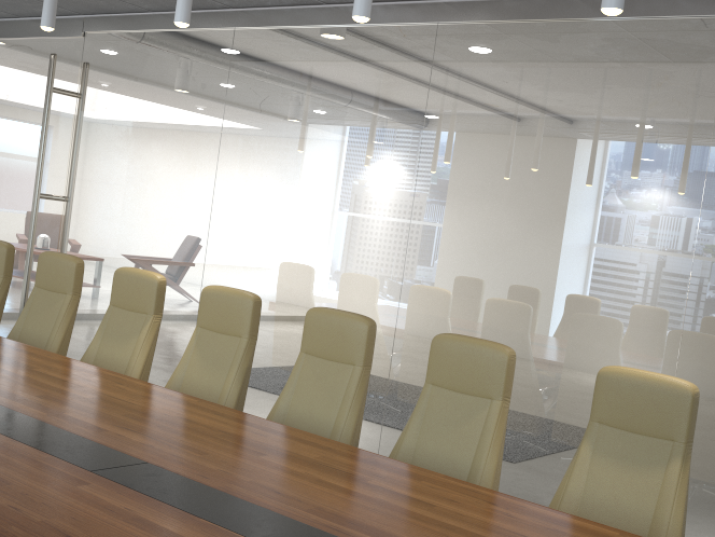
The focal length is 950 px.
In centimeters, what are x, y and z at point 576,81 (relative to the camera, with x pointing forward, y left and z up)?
(613, -140, 119)

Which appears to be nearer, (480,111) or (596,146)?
(596,146)

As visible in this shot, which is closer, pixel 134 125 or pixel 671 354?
pixel 671 354

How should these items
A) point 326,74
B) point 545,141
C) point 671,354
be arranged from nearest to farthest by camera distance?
1. point 671,354
2. point 545,141
3. point 326,74

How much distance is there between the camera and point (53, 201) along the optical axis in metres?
9.30

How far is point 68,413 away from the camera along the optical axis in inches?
159

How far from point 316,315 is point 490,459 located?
125cm

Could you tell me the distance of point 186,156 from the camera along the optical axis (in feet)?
26.9

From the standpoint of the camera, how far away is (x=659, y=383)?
4.02 meters

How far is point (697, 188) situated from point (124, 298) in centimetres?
352

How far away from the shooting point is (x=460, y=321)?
655 centimetres

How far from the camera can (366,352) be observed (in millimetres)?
4852

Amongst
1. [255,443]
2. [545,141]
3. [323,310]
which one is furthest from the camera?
[545,141]

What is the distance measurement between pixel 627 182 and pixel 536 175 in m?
0.61

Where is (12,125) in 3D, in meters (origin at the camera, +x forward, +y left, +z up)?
(9.77, 3.56, 1.47)

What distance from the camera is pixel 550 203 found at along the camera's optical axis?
6194 millimetres

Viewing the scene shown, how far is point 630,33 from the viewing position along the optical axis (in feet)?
19.5

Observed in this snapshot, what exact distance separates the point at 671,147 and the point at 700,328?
42.9 inches

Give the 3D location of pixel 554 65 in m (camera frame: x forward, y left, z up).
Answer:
(6.23, -1.27, 1.32)

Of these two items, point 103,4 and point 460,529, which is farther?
point 103,4

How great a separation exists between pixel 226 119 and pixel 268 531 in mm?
5517

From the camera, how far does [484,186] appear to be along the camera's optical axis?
6.49 metres

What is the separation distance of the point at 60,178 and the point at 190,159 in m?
1.80
